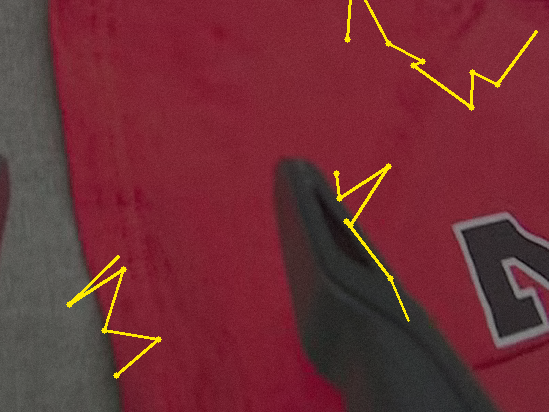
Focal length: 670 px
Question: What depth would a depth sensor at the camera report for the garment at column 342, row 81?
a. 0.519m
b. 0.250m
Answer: b

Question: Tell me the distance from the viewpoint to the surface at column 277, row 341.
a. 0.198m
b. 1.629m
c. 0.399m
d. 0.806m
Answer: a

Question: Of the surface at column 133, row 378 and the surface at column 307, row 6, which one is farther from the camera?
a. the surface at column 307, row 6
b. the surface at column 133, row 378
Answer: a

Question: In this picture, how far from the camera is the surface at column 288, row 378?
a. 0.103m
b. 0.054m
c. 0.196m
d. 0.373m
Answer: c

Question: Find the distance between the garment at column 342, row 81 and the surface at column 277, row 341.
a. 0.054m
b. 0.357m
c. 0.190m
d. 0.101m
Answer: d

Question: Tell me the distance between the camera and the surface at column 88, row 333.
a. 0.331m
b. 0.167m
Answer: b

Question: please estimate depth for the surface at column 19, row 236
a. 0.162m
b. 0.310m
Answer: a

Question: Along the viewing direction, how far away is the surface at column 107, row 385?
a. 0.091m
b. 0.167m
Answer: b

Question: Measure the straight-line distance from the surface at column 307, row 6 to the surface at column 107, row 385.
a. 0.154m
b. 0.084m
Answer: a

